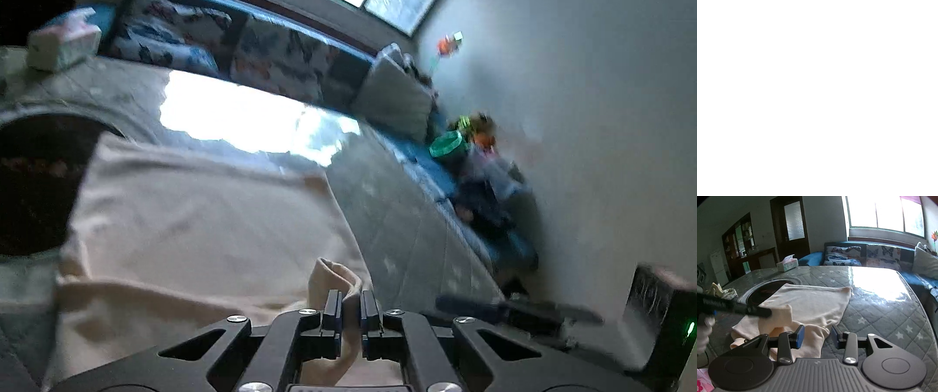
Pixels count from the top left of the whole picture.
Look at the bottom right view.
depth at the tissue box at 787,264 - 2.2 ft
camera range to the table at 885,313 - 0.8 ft
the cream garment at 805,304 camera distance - 1.1 ft
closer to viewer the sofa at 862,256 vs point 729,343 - point 729,343
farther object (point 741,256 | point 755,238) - point 741,256
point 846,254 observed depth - 5.6 ft
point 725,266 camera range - 10.5 ft
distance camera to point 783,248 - 8.3 ft
